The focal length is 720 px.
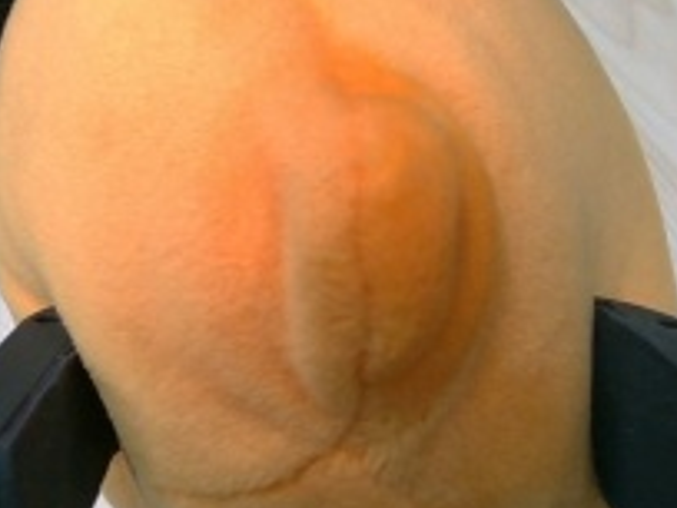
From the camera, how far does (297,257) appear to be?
6.8cm

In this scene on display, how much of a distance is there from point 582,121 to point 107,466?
0.074m

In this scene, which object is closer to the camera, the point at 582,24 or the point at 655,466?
the point at 655,466

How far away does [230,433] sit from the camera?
7.3 centimetres

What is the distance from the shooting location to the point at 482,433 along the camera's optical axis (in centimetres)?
8.1

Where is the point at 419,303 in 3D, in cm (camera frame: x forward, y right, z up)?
(7.2, 0.8, -0.5)

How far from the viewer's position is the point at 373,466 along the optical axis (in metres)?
0.075

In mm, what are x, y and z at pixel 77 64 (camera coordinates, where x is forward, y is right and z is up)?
(75, -27, 20)

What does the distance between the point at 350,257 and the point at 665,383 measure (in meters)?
0.039

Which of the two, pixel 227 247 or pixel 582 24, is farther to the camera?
pixel 582 24

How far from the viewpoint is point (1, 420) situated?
0.064 m

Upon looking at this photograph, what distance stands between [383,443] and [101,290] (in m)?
0.033

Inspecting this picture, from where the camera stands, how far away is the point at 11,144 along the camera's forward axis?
0.260ft

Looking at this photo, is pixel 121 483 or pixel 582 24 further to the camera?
pixel 582 24

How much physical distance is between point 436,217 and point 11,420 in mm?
45

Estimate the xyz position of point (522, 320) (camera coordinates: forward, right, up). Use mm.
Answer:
(83, 20, -8)

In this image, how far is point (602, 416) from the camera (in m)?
0.091

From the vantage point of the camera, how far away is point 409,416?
7.6cm

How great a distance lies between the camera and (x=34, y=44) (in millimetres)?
78

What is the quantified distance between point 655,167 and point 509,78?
16.1 cm
